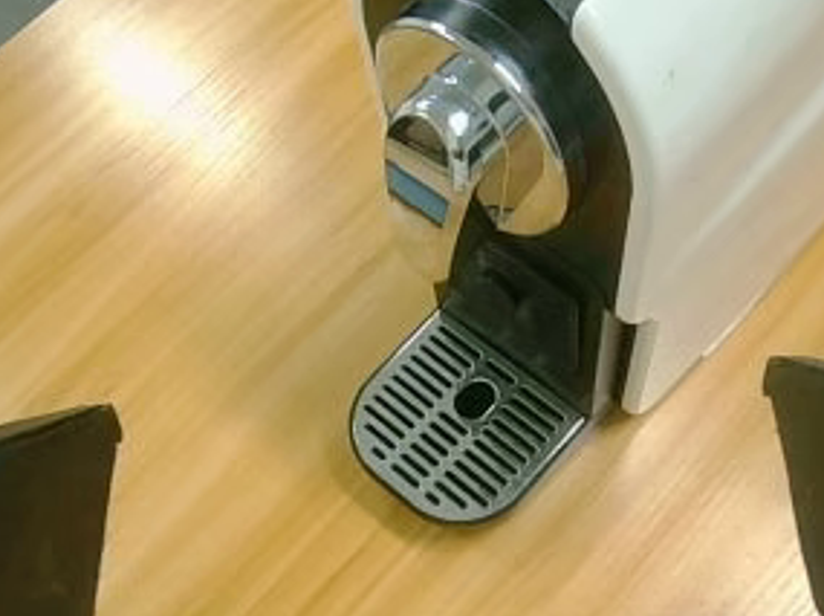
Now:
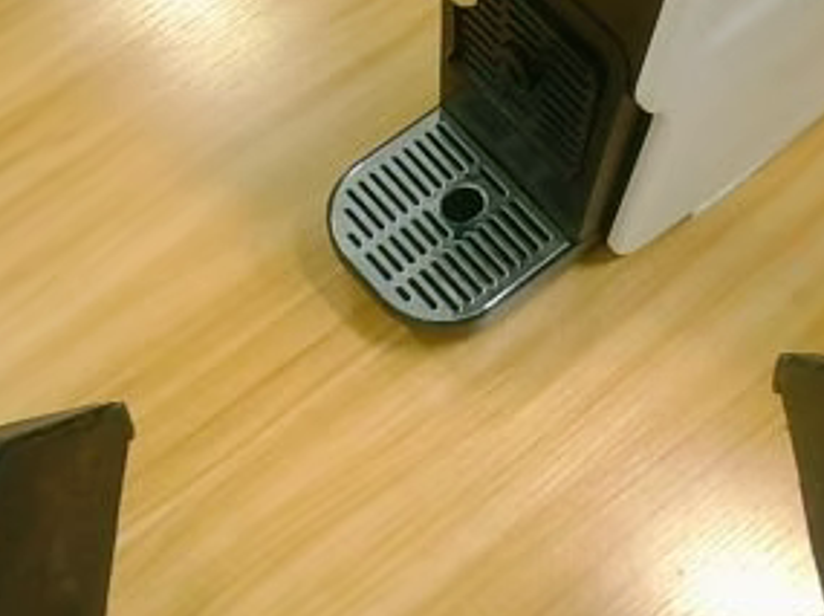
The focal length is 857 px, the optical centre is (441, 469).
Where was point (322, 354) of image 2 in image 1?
[365, 561]
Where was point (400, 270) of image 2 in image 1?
[426, 475]
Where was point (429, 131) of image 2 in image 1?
[432, 334]
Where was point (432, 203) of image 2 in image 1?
[446, 404]
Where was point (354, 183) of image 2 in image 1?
[370, 398]
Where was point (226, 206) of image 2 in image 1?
[257, 432]
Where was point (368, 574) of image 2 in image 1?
out of view
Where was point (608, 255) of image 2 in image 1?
[625, 417]
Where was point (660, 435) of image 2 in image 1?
[713, 589]
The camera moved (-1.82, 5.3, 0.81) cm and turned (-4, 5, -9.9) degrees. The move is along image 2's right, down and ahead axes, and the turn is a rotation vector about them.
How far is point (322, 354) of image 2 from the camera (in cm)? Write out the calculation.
Same point in image 1: (365, 561)
Lens distortion: small
With the camera's turn undone = (365, 561) rotated by (4, -5, 9.9) degrees = (280, 481)
Shift in y = 481 − 354 = 127 px
Pixels from centre = 481 − 469 = 12 px
Depth = (focal length × move down − pixels from centre × move ahead) ÷ shift = (857 × 5.3 − 12 × 0.81) ÷ 127 = (4542.1 − 9.72) ÷ 127 = 4532.38 ÷ 127 = 35.7 cm
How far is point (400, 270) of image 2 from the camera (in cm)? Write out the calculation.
Same point in image 1: (426, 475)
Lens distortion: small
With the camera's turn undone = (426, 475) rotated by (4, -5, 9.9) degrees = (355, 406)
Shift in y = 406 − 270 = 136 px
Pixels from centre = 406 − 469 = -63 px
Depth = (focal length × move down − pixels from centre × move ahead) ÷ shift = (857 × 5.3 − (-63) × 0.81) ÷ 136 = (4542.1 − (-51.03)) ÷ 136 = 4593.13 ÷ 136 = 33.8 cm
